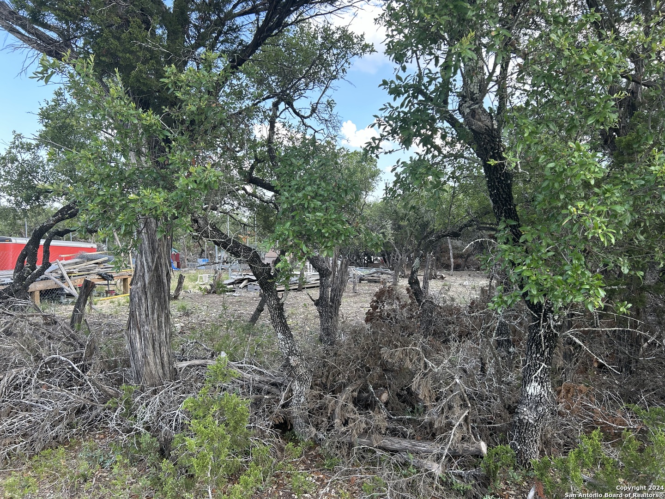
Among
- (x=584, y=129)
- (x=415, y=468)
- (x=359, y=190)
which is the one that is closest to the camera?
(x=584, y=129)

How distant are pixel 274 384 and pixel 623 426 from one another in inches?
161

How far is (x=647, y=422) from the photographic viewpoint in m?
3.33

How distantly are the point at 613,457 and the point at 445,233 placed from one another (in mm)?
3715

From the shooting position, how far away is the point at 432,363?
4133 mm

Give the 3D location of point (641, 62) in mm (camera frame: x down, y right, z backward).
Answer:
(-1875, 3104, -3592)

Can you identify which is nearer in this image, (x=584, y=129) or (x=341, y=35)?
(x=584, y=129)

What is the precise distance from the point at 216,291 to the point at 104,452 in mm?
11033

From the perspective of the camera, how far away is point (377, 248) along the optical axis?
14.4 feet

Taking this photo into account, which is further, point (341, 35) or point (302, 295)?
point (302, 295)

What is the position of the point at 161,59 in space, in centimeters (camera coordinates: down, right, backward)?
(-231, -209, -437)

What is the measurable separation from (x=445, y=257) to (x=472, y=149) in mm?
21937

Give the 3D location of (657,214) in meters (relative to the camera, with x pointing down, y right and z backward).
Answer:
(-0.34, 3.21, -3.53)

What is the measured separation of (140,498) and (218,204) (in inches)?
120

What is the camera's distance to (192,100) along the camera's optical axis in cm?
348

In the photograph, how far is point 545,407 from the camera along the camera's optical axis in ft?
11.8

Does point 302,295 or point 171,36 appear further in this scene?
point 302,295

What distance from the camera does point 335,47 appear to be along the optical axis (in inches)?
242

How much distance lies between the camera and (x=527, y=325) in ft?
16.4

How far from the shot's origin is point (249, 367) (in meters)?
4.72

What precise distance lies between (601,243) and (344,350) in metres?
3.11

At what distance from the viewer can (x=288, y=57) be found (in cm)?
617

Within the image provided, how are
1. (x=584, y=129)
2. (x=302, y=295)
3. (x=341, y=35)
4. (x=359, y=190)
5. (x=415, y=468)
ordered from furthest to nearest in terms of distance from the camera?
(x=302, y=295), (x=341, y=35), (x=359, y=190), (x=415, y=468), (x=584, y=129)
